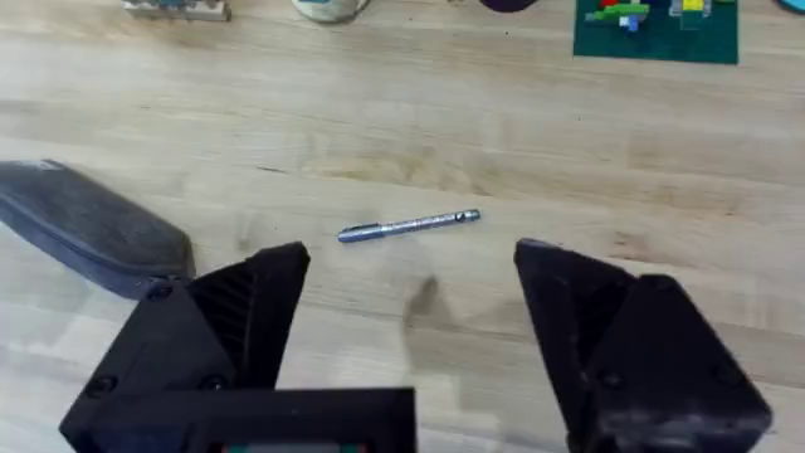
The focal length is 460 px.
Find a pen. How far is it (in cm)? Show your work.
Pixel: (410, 227)
Edge pixels: (337, 237), (479, 211)
Span in the image = sqrt((479 - 337)**2 + (237 - 211)**2) = 144 px
Real span ~ 14.3 cm
Distance = focal length * real span / span in the image = 460 * 14.3 / 144 = 45.7 cm
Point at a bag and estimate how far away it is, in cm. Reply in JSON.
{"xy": [88, 227], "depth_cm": 41.1}
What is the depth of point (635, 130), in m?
0.458
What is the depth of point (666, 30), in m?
0.474
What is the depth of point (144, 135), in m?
0.520
